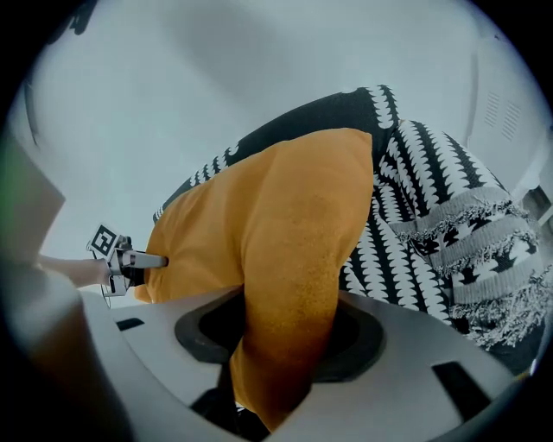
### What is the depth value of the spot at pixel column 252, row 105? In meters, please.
Roughly 0.330 m from the viewpoint.

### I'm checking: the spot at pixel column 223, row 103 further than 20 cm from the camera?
Yes.

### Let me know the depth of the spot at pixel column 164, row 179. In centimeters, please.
Roughly 59.1 cm.

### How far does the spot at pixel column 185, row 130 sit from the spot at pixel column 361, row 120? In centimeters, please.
My estimate is 60.7 cm.

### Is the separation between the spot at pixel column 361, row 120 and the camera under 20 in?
Yes.

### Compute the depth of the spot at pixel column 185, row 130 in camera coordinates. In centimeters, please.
Its depth is about 39.0 cm.

